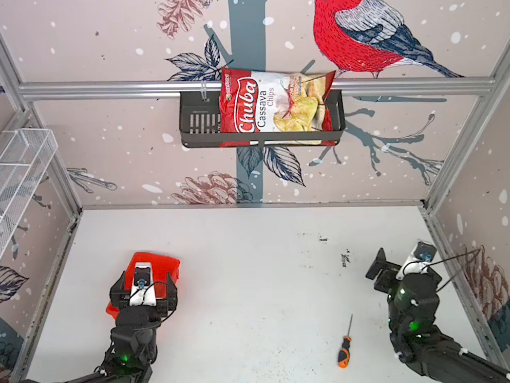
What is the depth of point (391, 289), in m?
0.771
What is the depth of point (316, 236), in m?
1.157
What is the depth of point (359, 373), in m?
0.883
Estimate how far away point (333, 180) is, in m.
1.215
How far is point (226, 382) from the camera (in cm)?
87.1
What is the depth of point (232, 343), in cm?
92.5
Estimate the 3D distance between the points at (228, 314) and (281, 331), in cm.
14.4
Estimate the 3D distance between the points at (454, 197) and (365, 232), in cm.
30.5
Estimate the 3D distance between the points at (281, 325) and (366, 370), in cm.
22.7
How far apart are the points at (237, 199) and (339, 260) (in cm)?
39.7
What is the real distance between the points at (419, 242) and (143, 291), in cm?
55.2
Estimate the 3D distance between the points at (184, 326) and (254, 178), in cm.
51.9
